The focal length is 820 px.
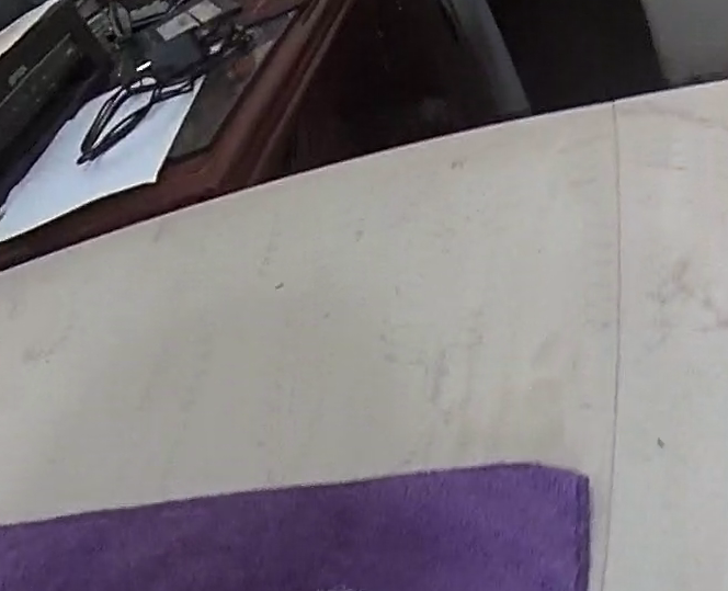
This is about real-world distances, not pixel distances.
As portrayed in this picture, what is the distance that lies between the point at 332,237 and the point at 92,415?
16.6 centimetres

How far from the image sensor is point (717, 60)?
1.772 metres

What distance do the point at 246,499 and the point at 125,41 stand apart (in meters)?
1.009

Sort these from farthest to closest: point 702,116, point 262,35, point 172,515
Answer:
point 262,35, point 702,116, point 172,515

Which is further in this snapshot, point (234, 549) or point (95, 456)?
point (95, 456)

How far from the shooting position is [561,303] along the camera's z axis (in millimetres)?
339

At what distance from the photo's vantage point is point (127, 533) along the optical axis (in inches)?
13.53

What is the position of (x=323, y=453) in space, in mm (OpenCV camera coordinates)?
(-16, 65, 333)

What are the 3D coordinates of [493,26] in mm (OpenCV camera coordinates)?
(296, -614, 1778)

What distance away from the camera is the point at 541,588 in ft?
0.789

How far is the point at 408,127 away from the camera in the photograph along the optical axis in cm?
154.4

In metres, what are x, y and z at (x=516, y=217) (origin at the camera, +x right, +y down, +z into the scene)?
(0.075, -0.039, 0.398)

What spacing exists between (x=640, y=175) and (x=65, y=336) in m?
0.368

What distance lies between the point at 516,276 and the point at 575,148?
10.0cm

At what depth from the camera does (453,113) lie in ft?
5.510

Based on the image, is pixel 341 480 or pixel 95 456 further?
pixel 95 456

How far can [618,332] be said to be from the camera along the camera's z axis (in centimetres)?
31.3

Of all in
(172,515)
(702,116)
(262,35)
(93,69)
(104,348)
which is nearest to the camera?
(172,515)

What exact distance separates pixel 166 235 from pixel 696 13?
5.223ft

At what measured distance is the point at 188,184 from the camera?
69.3 centimetres

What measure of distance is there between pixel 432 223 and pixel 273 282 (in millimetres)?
93

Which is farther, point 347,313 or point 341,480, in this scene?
point 347,313

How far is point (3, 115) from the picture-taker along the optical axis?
87.7cm
